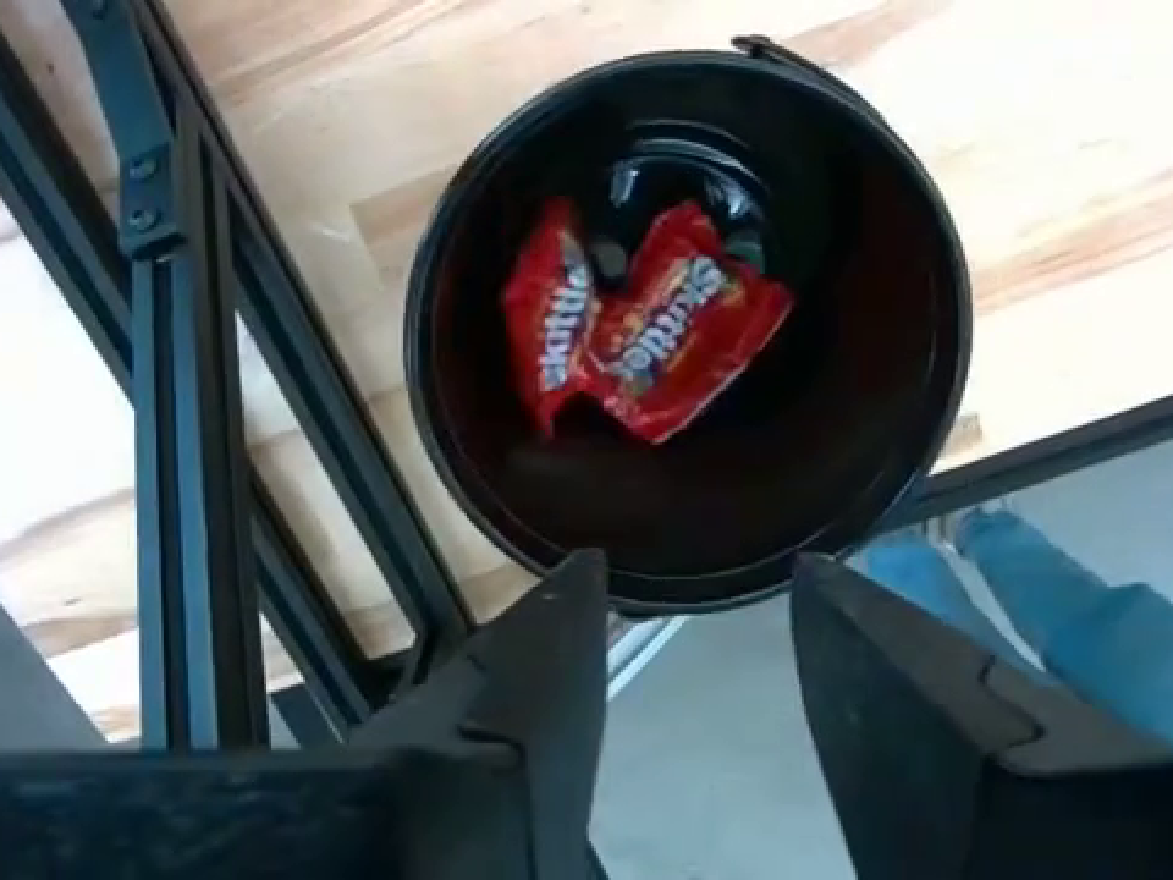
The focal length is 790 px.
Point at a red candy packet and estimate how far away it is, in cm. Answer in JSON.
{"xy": [697, 319], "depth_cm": 28.5}
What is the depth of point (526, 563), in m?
0.224
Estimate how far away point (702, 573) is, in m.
0.245
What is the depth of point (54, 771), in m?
0.035
